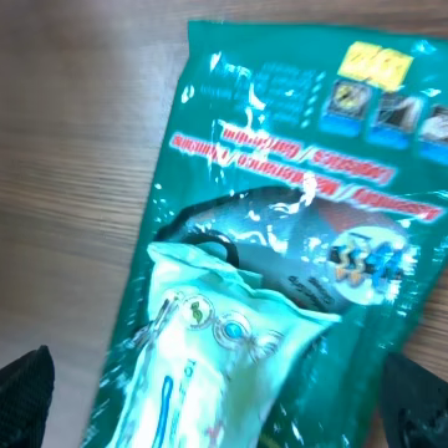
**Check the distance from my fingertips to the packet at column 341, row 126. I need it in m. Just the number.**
0.105

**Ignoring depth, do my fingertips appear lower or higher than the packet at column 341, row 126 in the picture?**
lower

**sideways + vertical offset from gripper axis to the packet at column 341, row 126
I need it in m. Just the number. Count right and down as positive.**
0.048, -0.041

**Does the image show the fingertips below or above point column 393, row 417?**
above

